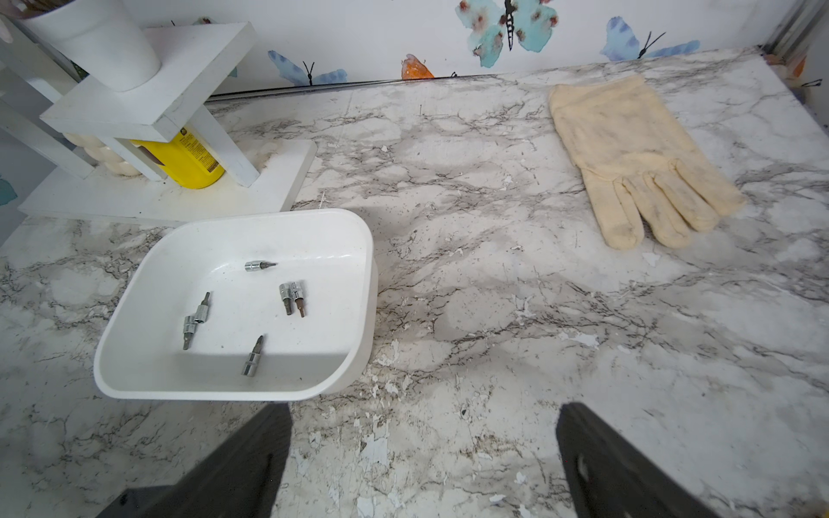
The approach-axis offset between the TCP and the white stepped stand located at <148, 112> is 19.9 centimeters.
Going by the hand-eye camera, the hand must shift toward the cream glove located at <649, 173> up.
The up/down offset of the white pot located at <90, 29> from the tool axis, in the end effector's frame, is 13.4 centimeters up.
Depth-wise, along the approach, the white pot located at <90, 29> lies in front of the fingers by 20.7 centimeters.
The remaining forward travel before the fingers are even with the cream glove located at <649, 173> is 26.1 centimeters.
In gripper coordinates, the vertical delta from the gripper's pointing axis to the white stepped stand located at <148, 112> is 8.0 centimeters up.
Lining my fingers up with the white stepped stand located at <148, 112> takes a sideways move of 22.3 centimeters to the left.
